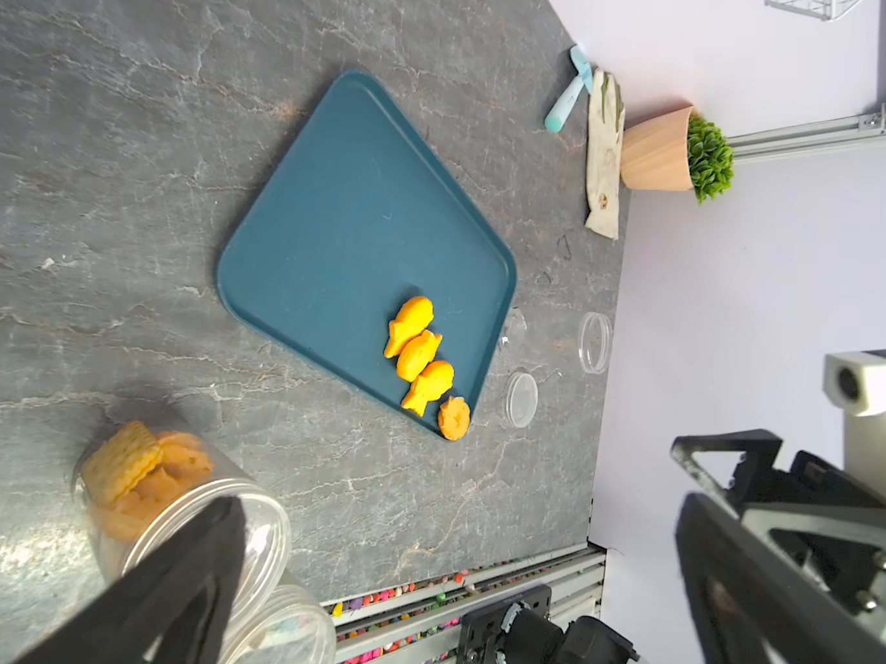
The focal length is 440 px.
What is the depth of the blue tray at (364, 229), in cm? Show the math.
Actual size ~ 21.7 cm
Edges: (323, 368), (450, 175)
Size in the image = sqrt((450 - 323)**2 + (368 - 175)**2) = 231 px
Distance from the camera = focal length * actual size / size in the image = 440 * 21.7 / 231 = 41.3 cm
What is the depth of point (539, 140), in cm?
59.5
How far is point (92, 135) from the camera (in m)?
0.242
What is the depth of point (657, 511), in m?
0.745
